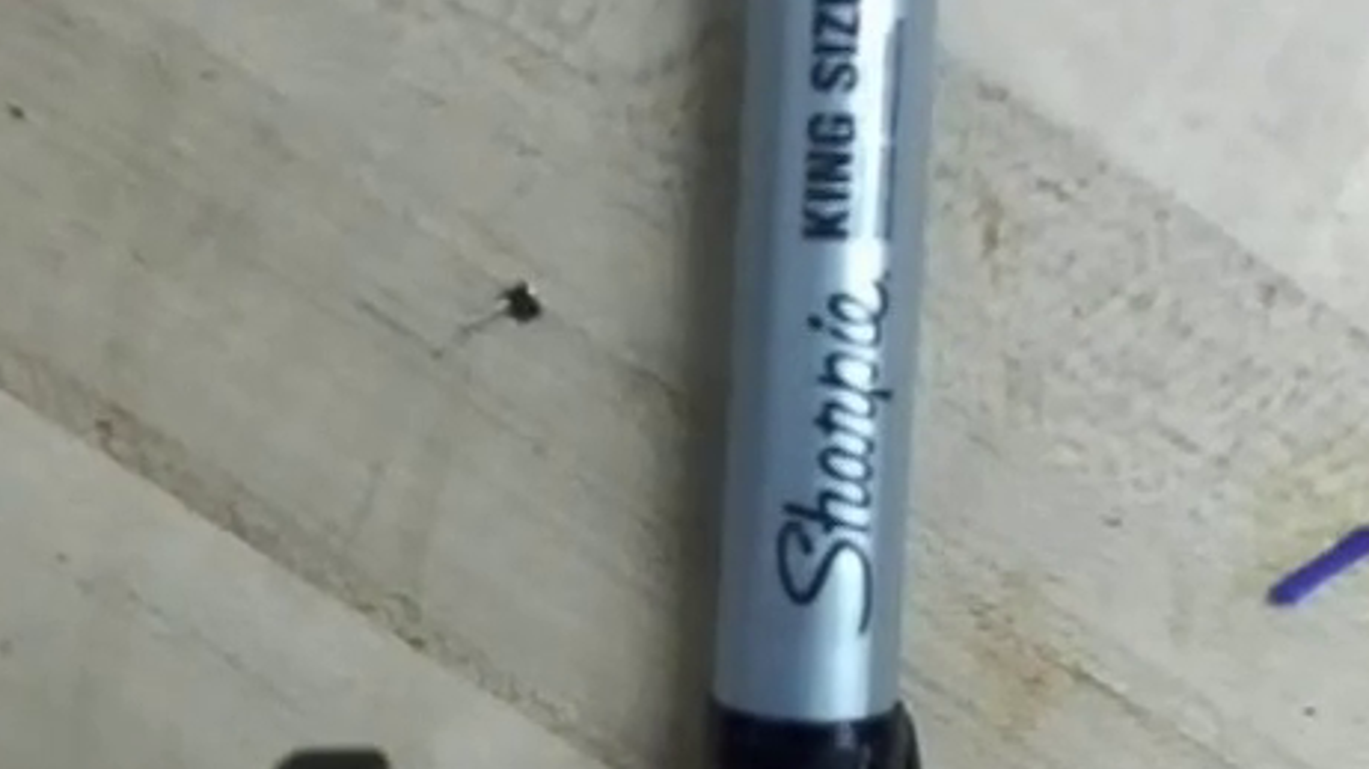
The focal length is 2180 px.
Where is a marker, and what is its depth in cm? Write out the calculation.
Location: (835, 197)
Edges: (727, 501), (908, 505)
Size in the image = √((908 − 727)² + (505 − 501)²) = 181 px
True size ≈ 2.0 cm
Depth = focal length × true size ÷ size in the image = 2180 × 2.0 ÷ 181 = 24.1 cm
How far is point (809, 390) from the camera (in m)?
0.23
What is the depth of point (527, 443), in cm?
25.8
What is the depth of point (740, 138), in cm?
23.6
